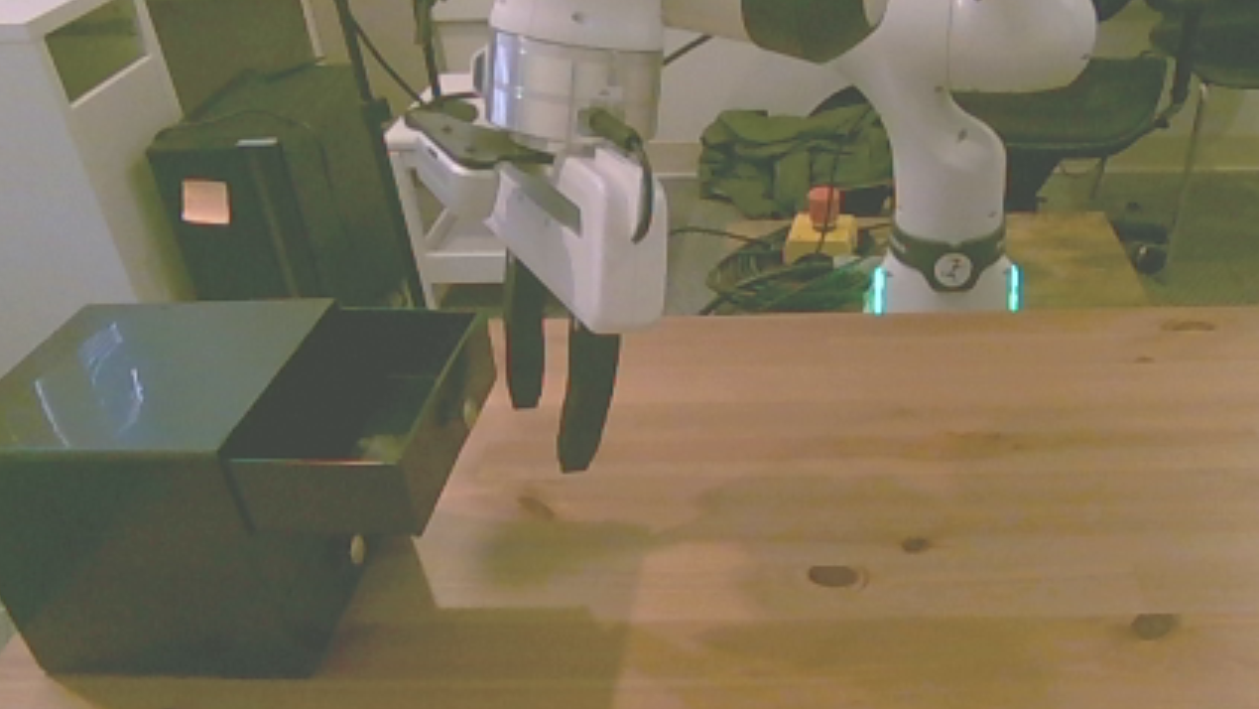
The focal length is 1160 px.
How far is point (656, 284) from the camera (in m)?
0.546
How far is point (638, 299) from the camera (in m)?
0.544
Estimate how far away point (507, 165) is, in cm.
64.9
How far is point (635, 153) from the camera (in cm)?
52.5
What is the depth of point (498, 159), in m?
0.660
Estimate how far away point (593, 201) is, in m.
0.532
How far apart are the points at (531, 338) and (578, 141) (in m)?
0.156
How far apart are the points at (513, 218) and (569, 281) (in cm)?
9.3
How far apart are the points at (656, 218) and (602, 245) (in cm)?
2.8
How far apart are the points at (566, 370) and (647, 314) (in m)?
0.075
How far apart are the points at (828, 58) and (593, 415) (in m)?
0.226
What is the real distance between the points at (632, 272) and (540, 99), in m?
0.097
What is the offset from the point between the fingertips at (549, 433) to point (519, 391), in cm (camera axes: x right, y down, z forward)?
-2.3, -2.4, 2.5
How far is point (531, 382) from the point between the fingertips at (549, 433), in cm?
4.2
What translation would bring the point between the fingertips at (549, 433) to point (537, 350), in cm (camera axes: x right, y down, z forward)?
-1.1, -4.9, 1.9
